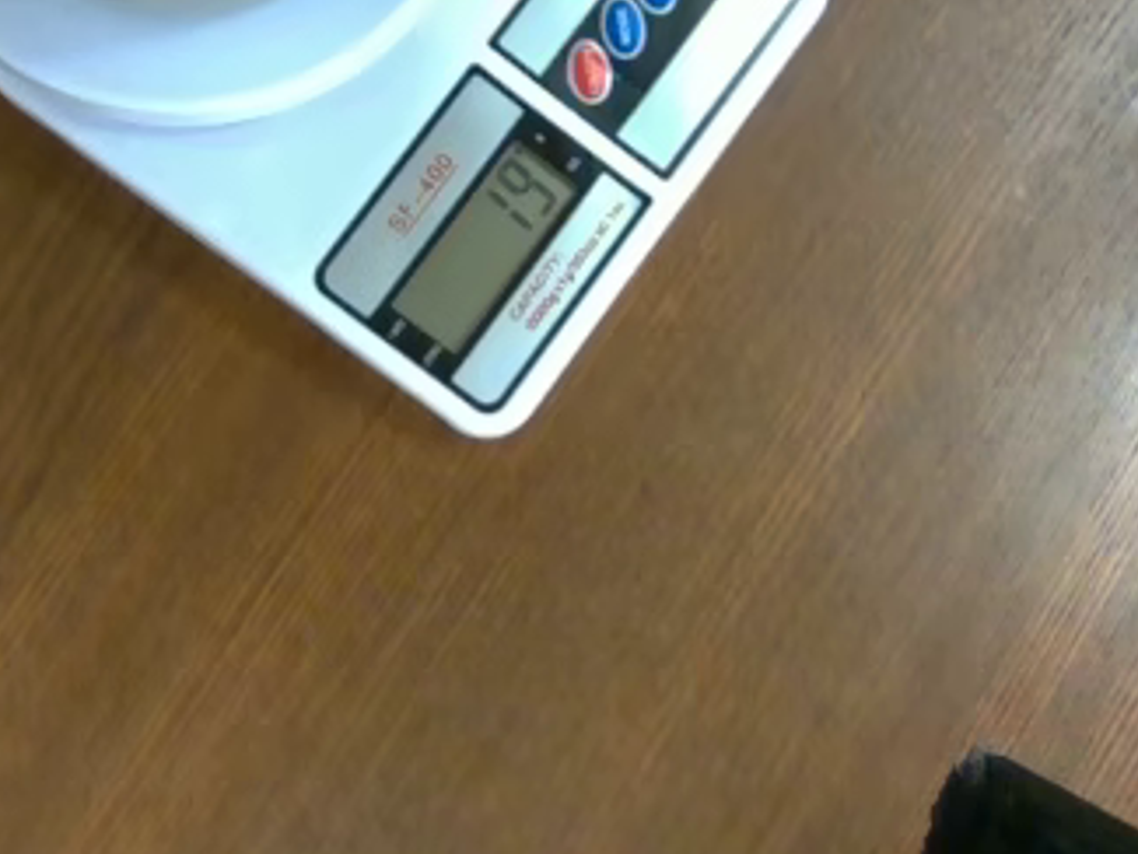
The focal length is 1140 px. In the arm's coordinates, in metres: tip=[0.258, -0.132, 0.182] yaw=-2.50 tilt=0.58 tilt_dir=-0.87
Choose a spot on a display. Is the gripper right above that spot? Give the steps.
Display: at (523, 197)
Spot straight below the gripper: (442, 635)
Error right in the image ≈ 0.019 m
Error up in the image ≈ 0.107 m
Image right, in the arm's axes = (cos(yaw), sin(yaw)) = (cos(-2.50), sin(-2.50)) = (-0.801, -0.598)
Image up, in the arm's axes = (-sin(yaw), cos(yaw)) = (0.598, -0.801)
Move = error right × image right + error up × image up = 0.019 × (-0.801, -0.598) + 0.107 × (0.598, -0.801) = (0.049, -0.097) m
Goal = tip + move = (0.258, -0.132) + (0.049, -0.097) = (0.307, -0.229) m
Length of the move = √(0.049² + (-0.097)²) = 0.109 m
Lined up (within 0.02 m)? 0.109 ≥ 0.02, so no
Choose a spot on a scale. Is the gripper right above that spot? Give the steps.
Scale: at (428, 124)
Spot straight below the gripper: (442, 635)
Error right in the image ≈ -0.004 m
Error up in the image ≈ 0.124 m
Image right, in the arm's axes = (cos(yaw), sin(yaw)) = (cos(-2.50), sin(-2.50)) = (-0.801, -0.598)
Image up, in the arm's axes = (-sin(yaw), cos(yaw)) = (0.598, -0.801)
Move = error right × image right + error up × image up = -0.004 × (-0.801, -0.598) + 0.124 × (0.598, -0.801) = (0.077, -0.097) m
Goal = tip + move = (0.258, -0.132) + (0.077, -0.097) = (0.335, -0.229) m
Length of the move = √(0.077² + (-0.097)²) = 0.124 m
Lined up (within 0.02 m)? 0.124 ≥ 0.02, so no
